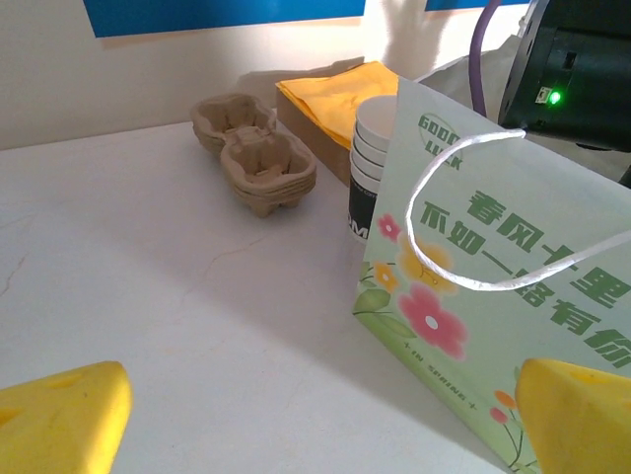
Operator: Say right or left: which way should the bag seen at <513, 227> move to be centred horizontally in this photo? Return JSON.
Robot: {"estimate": "left"}
Operator: Direction to move the trays seen at <258, 156> so it's aligned with the gripper (right/left, image frame)? Return JSON.
Robot: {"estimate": "right"}
Operator: Hey, if I nudge the gripper 3 in forward, are the fingertips going to end up past the bag seen at <513, 227>? Return JSON.
Robot: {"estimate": false}
